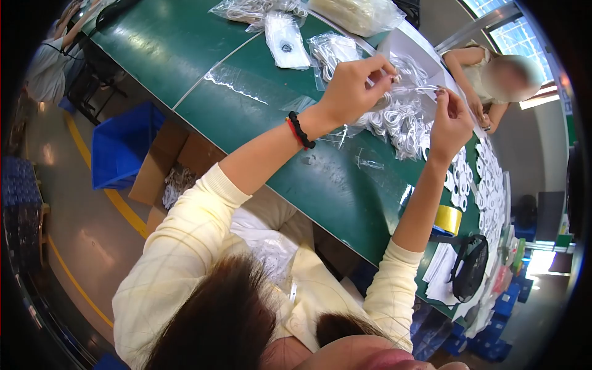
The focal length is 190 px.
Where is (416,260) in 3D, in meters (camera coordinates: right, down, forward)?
(0.241, 0.137, 0.295)

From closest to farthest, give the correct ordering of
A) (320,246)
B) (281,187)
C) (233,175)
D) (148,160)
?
(233,175) → (281,187) → (148,160) → (320,246)

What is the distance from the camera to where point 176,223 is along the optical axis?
0.201 meters

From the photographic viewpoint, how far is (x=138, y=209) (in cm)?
89.7

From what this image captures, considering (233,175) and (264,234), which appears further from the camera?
(264,234)

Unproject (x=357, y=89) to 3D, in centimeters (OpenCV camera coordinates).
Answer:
(7.9, -12.3, 19.8)

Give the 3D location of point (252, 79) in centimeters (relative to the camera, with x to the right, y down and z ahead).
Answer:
(-8.0, -22.0, 32.3)

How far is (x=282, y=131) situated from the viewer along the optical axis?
25.0cm

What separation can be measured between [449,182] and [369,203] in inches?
12.95

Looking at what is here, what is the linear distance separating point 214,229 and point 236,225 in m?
0.239

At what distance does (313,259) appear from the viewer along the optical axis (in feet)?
1.546

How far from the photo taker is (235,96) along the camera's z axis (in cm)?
32.0

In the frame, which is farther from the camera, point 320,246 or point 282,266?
point 320,246

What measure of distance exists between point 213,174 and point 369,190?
0.977 ft

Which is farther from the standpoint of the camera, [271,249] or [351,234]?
[271,249]

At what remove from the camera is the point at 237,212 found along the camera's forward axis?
0.470 meters

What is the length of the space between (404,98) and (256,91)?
1.092 ft

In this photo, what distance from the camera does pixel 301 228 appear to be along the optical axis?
0.569 metres

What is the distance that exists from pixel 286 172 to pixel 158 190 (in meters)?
0.837

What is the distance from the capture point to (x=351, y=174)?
360mm

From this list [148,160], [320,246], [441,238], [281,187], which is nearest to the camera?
[281,187]

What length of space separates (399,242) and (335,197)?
0.514ft

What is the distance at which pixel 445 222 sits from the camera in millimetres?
331
